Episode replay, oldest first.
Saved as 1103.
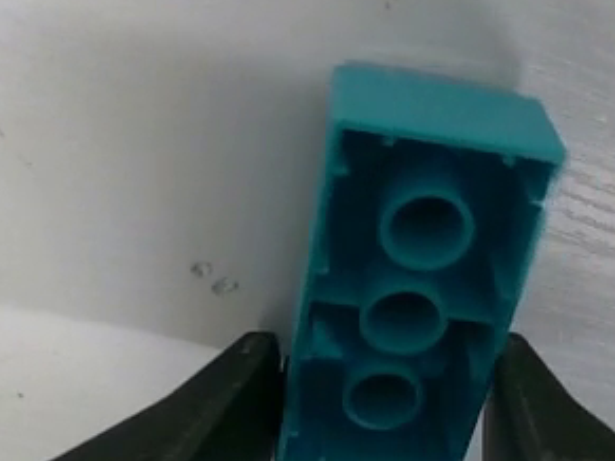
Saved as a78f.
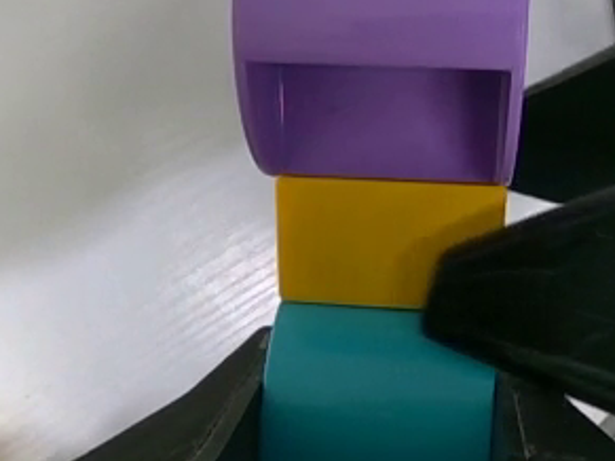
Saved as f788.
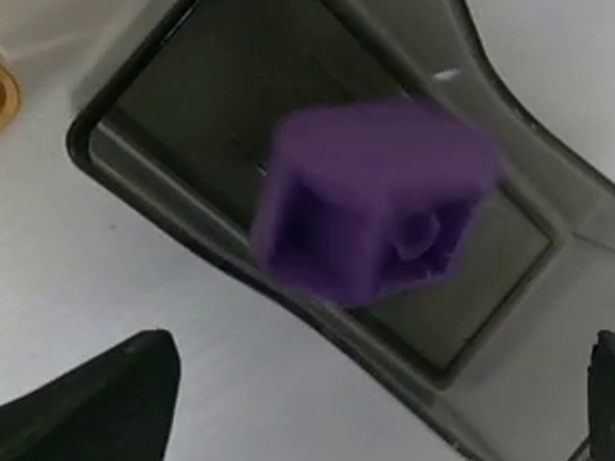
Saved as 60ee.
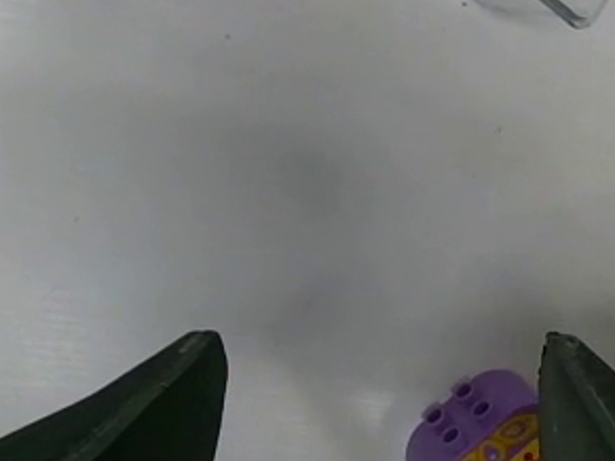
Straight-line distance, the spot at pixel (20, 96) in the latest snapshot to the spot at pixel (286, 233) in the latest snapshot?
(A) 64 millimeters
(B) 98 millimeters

(B) 98 millimeters

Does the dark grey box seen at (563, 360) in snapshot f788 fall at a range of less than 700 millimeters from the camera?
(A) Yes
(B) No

(A) Yes

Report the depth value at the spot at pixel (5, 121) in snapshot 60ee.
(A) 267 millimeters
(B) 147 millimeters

(A) 267 millimeters

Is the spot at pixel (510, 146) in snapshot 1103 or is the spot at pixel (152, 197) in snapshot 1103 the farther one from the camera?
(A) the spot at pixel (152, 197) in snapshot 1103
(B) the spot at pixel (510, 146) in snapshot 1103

(A) the spot at pixel (152, 197) in snapshot 1103

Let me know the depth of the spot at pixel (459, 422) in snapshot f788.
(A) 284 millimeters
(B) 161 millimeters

(A) 284 millimeters

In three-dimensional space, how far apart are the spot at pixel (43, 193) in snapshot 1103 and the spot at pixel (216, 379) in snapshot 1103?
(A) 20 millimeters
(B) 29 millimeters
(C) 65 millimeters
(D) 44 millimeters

(D) 44 millimeters

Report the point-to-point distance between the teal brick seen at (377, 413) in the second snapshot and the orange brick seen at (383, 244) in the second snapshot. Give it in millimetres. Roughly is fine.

23 millimeters

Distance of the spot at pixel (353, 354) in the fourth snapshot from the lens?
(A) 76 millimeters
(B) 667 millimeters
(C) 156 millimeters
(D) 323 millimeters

(D) 323 millimeters

